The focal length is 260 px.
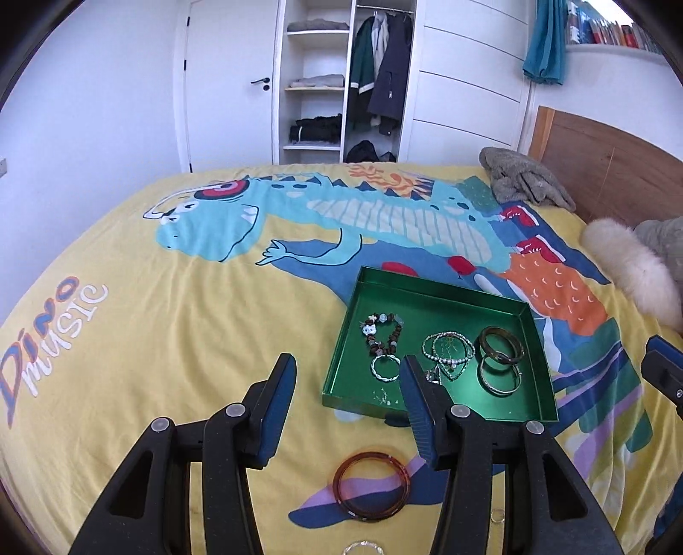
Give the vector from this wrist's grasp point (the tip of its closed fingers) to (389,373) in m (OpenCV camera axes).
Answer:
(0.051, 0.065, 0.176)

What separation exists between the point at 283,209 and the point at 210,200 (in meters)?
0.263

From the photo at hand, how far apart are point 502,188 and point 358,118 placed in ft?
3.287

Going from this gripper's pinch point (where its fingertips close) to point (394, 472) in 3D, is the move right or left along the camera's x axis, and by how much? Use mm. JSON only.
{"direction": "right", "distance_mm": 48}

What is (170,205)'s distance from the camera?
653 mm

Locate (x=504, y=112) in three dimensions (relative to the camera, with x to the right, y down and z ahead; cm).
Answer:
(90.4, -102.9, 105.1)

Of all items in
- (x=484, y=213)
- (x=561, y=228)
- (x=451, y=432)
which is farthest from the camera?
(x=484, y=213)

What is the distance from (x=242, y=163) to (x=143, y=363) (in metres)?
2.106

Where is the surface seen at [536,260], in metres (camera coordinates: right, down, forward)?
(0.432, -0.070, 0.487)

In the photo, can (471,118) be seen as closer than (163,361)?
No

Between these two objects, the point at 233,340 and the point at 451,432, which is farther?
the point at 233,340

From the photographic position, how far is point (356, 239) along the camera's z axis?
1.705ft

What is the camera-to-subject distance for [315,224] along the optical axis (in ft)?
1.852

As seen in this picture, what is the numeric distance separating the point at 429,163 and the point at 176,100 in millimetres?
2143

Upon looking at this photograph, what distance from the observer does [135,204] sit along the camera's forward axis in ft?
2.280

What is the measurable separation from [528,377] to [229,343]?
0.424m

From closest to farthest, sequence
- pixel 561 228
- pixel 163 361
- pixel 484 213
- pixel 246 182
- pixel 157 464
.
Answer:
1. pixel 157 464
2. pixel 163 361
3. pixel 561 228
4. pixel 484 213
5. pixel 246 182

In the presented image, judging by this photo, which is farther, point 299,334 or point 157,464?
point 299,334

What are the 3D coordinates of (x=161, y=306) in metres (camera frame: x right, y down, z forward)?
(-0.301, 0.025, 0.348)

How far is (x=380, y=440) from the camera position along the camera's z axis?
0.803 ft

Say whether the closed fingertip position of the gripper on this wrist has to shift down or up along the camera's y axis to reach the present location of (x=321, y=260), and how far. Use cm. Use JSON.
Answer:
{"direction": "up", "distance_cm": 9.0}

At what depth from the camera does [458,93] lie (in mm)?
1037

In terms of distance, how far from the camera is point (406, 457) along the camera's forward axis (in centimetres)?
22.9

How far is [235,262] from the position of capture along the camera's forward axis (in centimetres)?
44.2

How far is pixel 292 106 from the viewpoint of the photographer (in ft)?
4.426

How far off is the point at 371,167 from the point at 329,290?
2.529ft

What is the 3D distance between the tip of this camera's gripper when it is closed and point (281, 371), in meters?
0.039
